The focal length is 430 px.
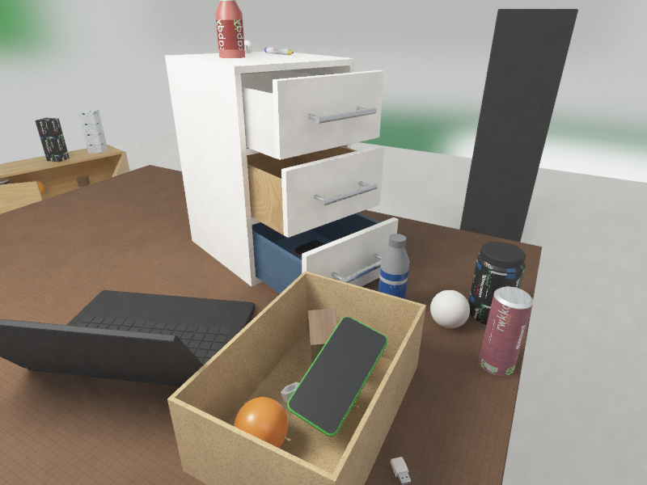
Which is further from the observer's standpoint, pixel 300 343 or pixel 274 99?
pixel 300 343

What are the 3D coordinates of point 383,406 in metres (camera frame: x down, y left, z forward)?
(0.191, -0.070, 0.501)

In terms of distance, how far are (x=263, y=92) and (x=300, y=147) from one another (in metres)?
0.103

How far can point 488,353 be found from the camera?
649 mm

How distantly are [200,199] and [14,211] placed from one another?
25.61 inches

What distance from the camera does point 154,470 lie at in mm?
515

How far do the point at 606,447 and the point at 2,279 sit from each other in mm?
1968

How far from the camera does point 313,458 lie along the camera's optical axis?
1.732 ft

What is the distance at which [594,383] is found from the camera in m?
1.864

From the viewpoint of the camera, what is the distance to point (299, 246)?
3.209 feet

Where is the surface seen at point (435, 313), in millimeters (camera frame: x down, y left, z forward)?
(122, -193, 739)

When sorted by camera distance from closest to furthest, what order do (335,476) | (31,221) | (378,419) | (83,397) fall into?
(335,476) < (378,419) < (83,397) < (31,221)

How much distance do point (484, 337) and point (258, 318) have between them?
345mm

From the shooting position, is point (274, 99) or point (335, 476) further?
point (274, 99)

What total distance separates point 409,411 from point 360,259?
30.4 centimetres

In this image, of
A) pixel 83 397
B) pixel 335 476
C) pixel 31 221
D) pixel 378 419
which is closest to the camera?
pixel 335 476

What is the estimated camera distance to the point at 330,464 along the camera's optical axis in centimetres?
52.1

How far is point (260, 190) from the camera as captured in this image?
0.769 metres

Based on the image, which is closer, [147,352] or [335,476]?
[335,476]

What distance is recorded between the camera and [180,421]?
1.531 feet

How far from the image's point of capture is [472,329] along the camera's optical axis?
75.8cm

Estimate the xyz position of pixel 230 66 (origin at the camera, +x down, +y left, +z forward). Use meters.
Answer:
(-0.282, 0.148, 0.687)

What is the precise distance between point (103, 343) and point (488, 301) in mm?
594
